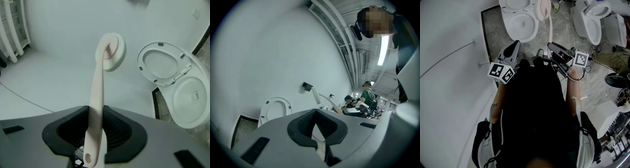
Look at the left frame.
Is the long-handled brush at [98, 88] in front of the white wall at [63, 2], as seen from the camera?

yep

Can you tell how far pixel [42, 82] is from the camera (inches)? Number only.

34.0

Not the pixel distance, the real one: how far is pixel [43, 45] from the long-handled brush at [98, 88] (inches)? Number only.

63.5

Estimate how far from the lens pixel [112, 126] is. (Unit: inches) Number only.

3.6

Tell me how far into the scene pixel [37, 107] sits, measured from the camera. (Unit: inches) Number only.

27.0

how about pixel [121, 73], is it farther than 100 inches from the camera

nope

Between pixel [31, 70] and pixel [144, 66], what's closest to the camera?

pixel [144, 66]

Please compute the straight-line distance between pixel [144, 66] and the white wall at [63, 2]. (Unit: inches) Number only.

43.6

